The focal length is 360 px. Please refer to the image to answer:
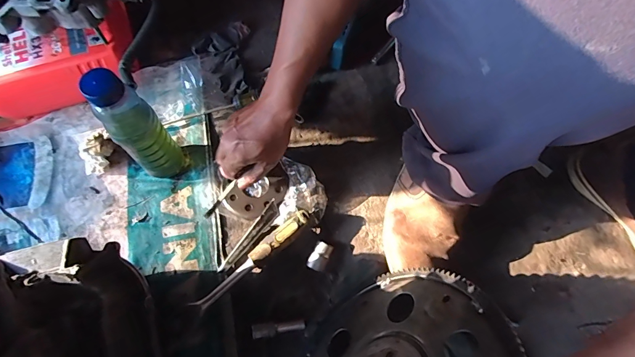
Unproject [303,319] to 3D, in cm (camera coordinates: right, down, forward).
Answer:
(-2.0, 20.5, 52.7)

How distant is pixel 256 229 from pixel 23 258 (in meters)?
0.276

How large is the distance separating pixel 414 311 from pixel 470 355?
88 mm

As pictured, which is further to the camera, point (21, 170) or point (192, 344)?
point (21, 170)

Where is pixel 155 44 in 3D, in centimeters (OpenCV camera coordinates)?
(-29.6, -24.6, 66.4)

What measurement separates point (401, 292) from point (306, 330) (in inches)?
6.17

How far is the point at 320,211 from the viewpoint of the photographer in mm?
566

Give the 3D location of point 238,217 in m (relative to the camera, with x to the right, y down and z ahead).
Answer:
(-0.123, 0.061, 0.562)

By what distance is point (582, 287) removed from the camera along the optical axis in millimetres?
544

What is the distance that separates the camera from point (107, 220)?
1.813 ft

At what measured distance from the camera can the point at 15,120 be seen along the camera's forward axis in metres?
0.604

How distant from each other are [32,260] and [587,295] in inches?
28.89

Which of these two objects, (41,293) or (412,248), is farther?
(412,248)

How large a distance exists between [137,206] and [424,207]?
1.412 feet

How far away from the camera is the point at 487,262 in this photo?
561mm

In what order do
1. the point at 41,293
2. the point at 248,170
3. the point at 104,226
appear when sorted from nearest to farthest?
the point at 41,293
the point at 248,170
the point at 104,226

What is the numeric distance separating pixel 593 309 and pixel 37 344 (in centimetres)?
68.2

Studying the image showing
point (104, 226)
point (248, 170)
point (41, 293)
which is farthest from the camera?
point (104, 226)

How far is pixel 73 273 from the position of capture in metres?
0.385

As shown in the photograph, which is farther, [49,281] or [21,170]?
[21,170]

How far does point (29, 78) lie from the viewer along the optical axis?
54.3 centimetres

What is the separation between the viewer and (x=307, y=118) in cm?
62.1

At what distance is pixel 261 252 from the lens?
51.9cm
